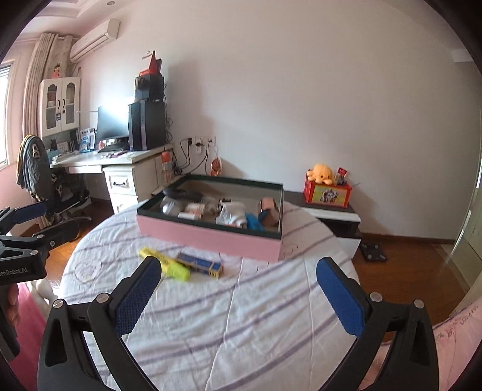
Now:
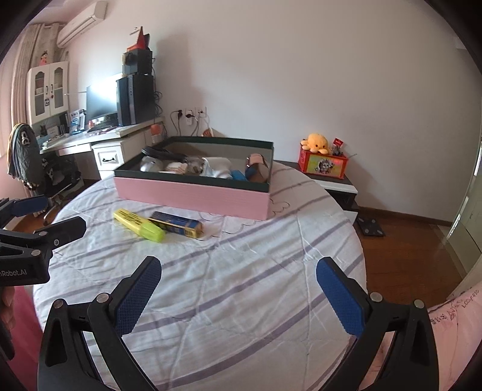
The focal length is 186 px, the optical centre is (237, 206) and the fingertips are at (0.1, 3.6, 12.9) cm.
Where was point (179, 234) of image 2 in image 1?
[203, 274]
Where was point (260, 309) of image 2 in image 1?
[273, 337]
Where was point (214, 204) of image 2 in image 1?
[232, 246]
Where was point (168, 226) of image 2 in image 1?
[193, 267]
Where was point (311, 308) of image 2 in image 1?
[314, 335]
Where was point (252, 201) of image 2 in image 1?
[266, 246]
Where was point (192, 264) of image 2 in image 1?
[217, 302]
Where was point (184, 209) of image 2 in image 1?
[205, 250]
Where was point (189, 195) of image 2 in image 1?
[209, 238]
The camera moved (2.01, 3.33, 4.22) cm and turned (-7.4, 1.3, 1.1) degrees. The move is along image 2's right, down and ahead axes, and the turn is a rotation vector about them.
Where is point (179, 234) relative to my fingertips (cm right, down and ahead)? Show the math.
In image 1: (203, 274)
Lens distortion: small
Without the rotation = (203, 274) rotated by (7.4, -1.3, -1.1) degrees = (201, 249)
Disparity in x = 201 − 179 = 22 px
Pixels from centre = 201 − 237 = -36 px
Depth = (focal length × move right − pixels from centre × move ahead) ÷ disparity = (186 × 2.01 − (-36) × 4.22) ÷ 22 = (373.86 − (-151.92)) ÷ 22 = 525.78 ÷ 22 = 23.9 cm
Right of the camera ≈ -7.8 cm
Down from the camera ≈ 3.8 cm
Offset = (right, down, depth) − fingertips = (-7.8, 3.8, 23.9) − (0.1, 3.6, 12.9) = (-7.9, 0.2, 11.0) cm
Between the fingers? no
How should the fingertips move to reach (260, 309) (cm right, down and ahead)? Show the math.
In image 1: (273, 337)
Lens distortion: too large to triangulate
Estimated depth ≈ 15.2 cm
Right of the camera ≈ 2.1 cm
Down from the camera ≈ 9.6 cm
Offset = (right, down, depth) − fingertips = (2.1, 9.6, 15.2) − (0.1, 3.6, 12.9) = (2.0, 6.0, 2.3) cm
Between the fingers? no
